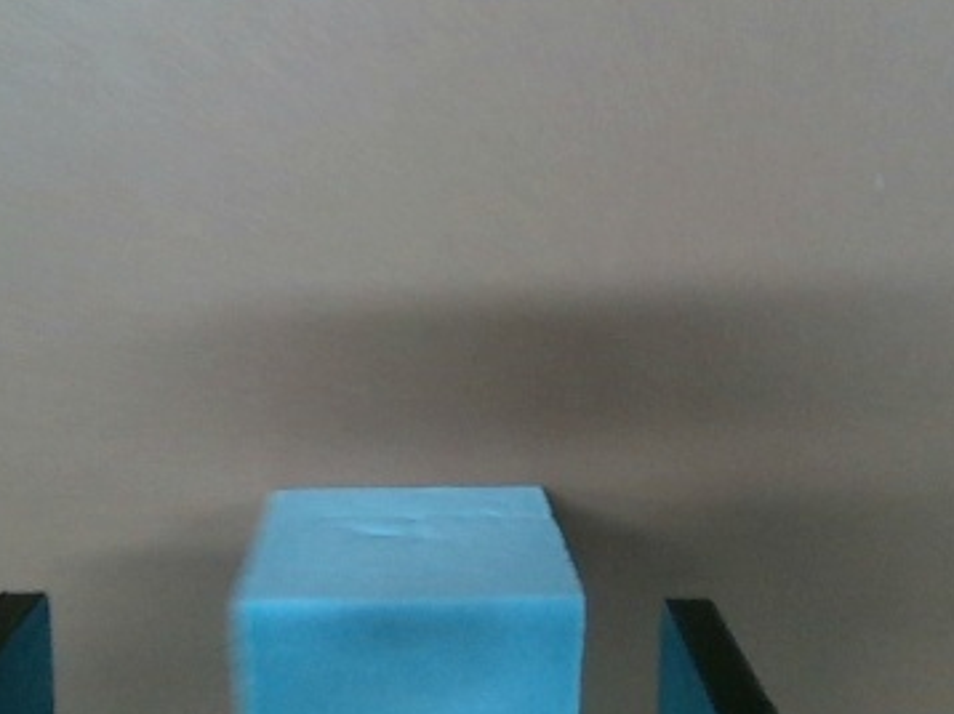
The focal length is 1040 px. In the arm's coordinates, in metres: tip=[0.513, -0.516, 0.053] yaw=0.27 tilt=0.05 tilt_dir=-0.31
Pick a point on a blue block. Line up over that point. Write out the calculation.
Blue block: at (406, 670)
Where the gripper would land: (360, 592)
Gap right in the image ≈ 0.008 m
Gap up in the image ≈ -0.013 m
Image right, in the arm's axes = (cos(yaw), sin(yaw)) = (cos(0.27), sin(0.27)) = (0.964, 0.267)
Image up, in the arm's axes = (-sin(yaw), cos(yaw)) = (-0.267, 0.964)
Move = gap right × image right + gap up × image up = 0.008 × (0.964, 0.267) + (-0.013) × (-0.267, 0.964) = (0.011, -0.010) m
New position = tip + move = (0.513, -0.516) + (0.011, -0.010) = (0.524, -0.526) m
Distance to move = √(0.011² + (-0.010)²) = 0.015 m
Lined up to begin with (within 0.02 m)? 0.015 < 0.02, so yes
